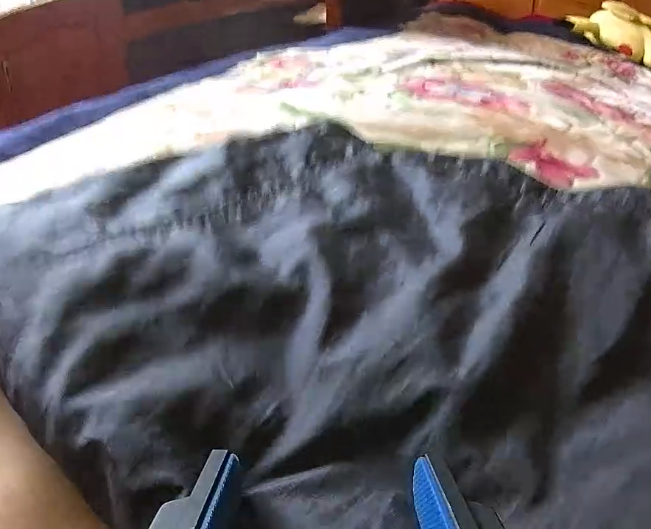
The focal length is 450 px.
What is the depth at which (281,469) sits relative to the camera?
123 mm

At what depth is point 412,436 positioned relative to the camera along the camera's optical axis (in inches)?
5.14

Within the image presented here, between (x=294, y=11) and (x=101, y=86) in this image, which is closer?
(x=101, y=86)

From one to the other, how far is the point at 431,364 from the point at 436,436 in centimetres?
2.5

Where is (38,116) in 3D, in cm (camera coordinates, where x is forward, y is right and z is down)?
(95.8, -71.7, -41.3)

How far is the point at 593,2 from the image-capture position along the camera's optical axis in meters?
1.23

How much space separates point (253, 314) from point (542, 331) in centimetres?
10.6

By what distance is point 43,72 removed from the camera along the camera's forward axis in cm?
91.8

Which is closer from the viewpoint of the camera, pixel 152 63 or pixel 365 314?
pixel 365 314

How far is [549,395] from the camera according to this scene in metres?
0.14

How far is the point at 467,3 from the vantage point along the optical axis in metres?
1.41

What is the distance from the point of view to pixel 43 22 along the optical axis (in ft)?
2.81

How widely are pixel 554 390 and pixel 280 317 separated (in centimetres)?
10.1

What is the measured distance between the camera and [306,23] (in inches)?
58.26

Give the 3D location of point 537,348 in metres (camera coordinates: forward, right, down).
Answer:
(0.150, 0.076, 0.028)

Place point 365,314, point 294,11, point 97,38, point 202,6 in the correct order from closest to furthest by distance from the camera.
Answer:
point 365,314, point 97,38, point 202,6, point 294,11

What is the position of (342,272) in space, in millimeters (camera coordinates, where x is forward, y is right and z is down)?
(177, 6, 3)

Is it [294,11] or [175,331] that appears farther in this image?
[294,11]

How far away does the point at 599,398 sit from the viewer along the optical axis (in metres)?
0.14

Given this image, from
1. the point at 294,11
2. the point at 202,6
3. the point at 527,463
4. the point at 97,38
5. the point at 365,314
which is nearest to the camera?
the point at 527,463

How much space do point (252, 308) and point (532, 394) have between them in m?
0.10

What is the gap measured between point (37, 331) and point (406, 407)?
0.14 m

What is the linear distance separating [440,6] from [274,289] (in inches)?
64.54
